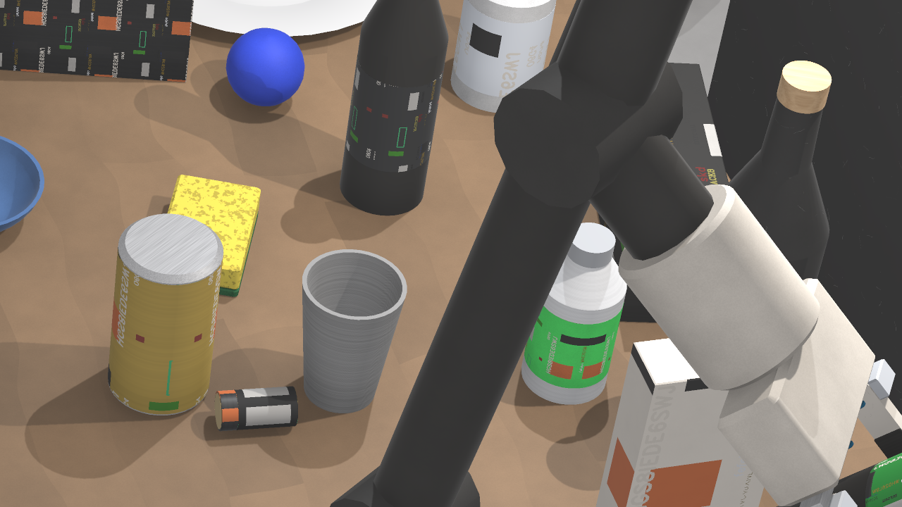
> What's the length of the vector from the bottle at 577,322 to the can at 164,314? Report lengths in meters. Leave out the unit.
0.3
> What distance is there between the point at 161,143 and the point at 367,265? Report lengths in meters. Leave out the unit.
0.3
> Say the depth of the bottle at 577,322. Report lengths in meters. Leave out the unit.
2.0
> Need depth of the can at 164,314 from the camera. Report lengths in meters. Leave out the unit.
1.9
> From the camera, how far is the battery at 256,408? Report lengths in meters. Leave out the unit.
2.0
> Say the depth of the cup at 348,326. Report lengths in meters. Leave out the unit.
2.0
> Depth estimate for the point at 273,132, please. Report lengths in meters. Leave out the unit.
2.2
> Estimate the real-world distance between the point at 703,407 and the point at 249,389. Report lengths in meters. Leave out the unit.
0.3
